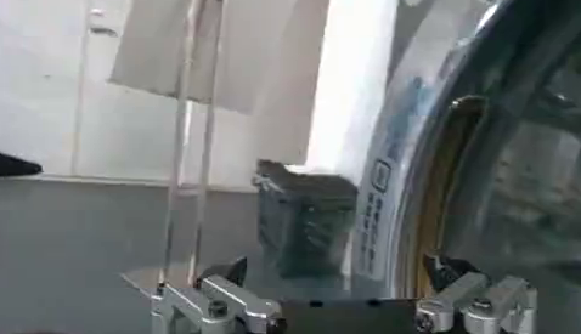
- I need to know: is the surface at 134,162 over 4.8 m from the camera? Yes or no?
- No
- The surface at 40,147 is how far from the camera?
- ~2.70 m
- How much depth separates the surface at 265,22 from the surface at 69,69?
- ~1.28 m
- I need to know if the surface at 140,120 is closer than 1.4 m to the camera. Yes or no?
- No
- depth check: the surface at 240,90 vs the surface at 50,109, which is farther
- The surface at 50,109
